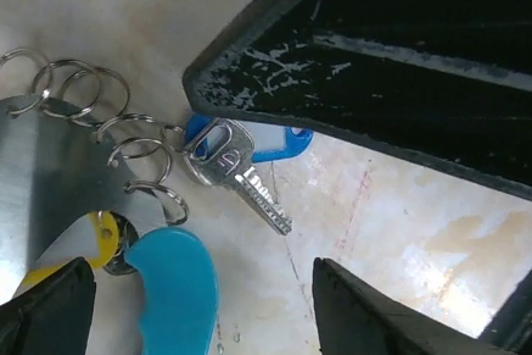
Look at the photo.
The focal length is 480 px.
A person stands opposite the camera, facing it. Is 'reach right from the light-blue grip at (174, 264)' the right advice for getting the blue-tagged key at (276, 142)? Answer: No
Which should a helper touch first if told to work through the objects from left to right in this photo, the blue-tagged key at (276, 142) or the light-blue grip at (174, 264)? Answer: The light-blue grip
